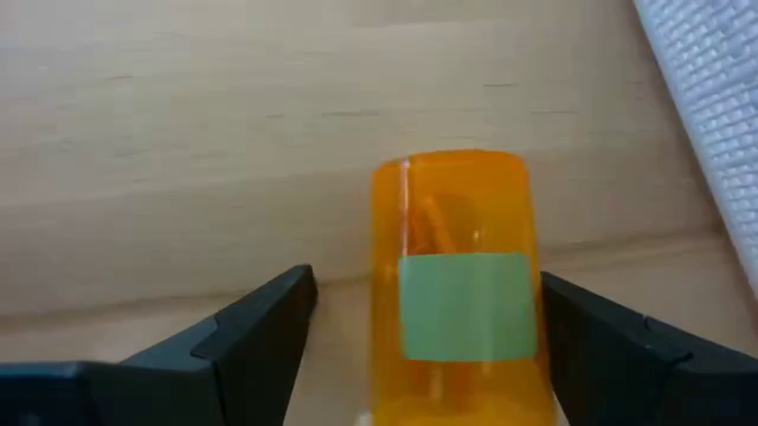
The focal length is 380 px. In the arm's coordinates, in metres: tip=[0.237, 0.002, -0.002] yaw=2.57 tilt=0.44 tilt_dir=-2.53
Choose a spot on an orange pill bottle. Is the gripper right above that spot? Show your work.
Orange pill bottle: at (456, 284)
Spot straight below the gripper: (417, 283)
Gap right in the picture ≈ 0.001 m
Gap up in the picture ≈ 0.003 m
Picture right, in the arm's axes = (cos(yaw), sin(yaw)) = (cos(2.57), sin(2.57)) = (-0.841, 0.541)
Picture up, in the arm's axes = (-sin(yaw), cos(yaw)) = (-0.541, -0.841)
Move = gap right × picture right + gap up × picture up = 0.001 × (-0.841, 0.541) + 0.003 × (-0.541, -0.841) = (-0.002, -0.002) m
New position = tip + move = (0.237, 0.002) + (-0.002, -0.002) = (0.235, 0.000) m
Length of the move = √((-0.002)² + (-0.002)²) = 0.003 m
Lined up (within 0.02 m)? 0.003 < 0.02, so yes
